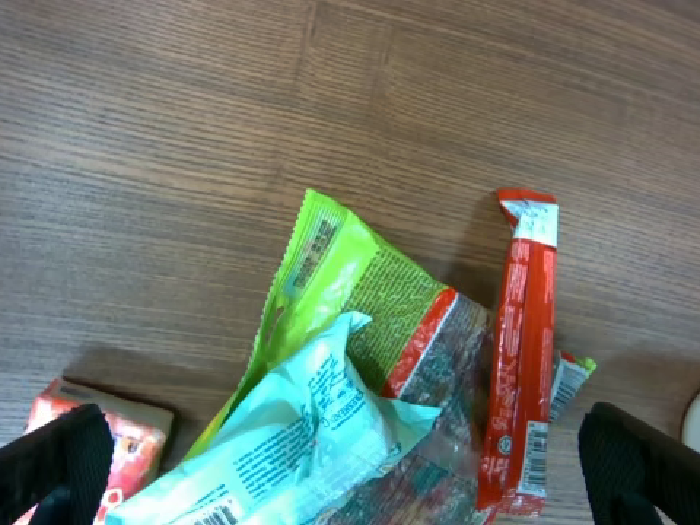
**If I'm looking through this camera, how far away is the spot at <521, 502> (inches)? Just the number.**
8.2

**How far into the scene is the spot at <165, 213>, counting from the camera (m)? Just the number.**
0.207

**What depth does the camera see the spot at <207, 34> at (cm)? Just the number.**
20.3

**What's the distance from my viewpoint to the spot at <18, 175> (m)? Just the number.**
0.193

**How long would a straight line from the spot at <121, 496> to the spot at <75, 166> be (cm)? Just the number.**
13.5

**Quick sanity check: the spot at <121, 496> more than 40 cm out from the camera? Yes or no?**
no

